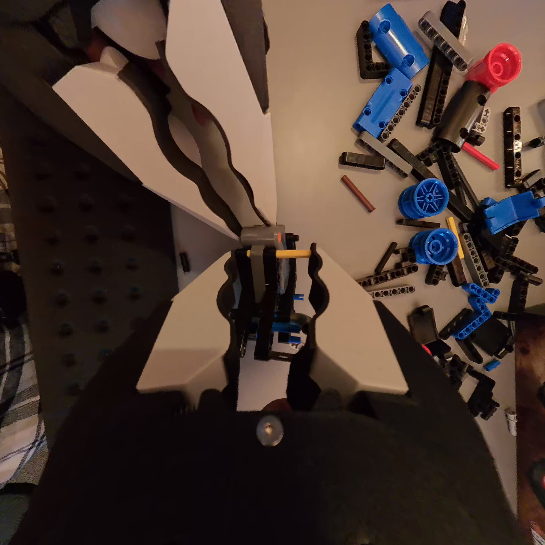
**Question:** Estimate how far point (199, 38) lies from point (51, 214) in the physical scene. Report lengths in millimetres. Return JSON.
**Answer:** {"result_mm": 151}

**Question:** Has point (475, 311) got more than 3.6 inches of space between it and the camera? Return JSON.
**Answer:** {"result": true}

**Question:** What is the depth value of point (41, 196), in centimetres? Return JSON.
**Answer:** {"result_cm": 15.2}

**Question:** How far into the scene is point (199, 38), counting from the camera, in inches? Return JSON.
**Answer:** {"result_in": 3.0}

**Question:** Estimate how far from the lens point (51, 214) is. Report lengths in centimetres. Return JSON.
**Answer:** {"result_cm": 15.4}

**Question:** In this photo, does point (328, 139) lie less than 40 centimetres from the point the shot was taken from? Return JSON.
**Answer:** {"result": true}

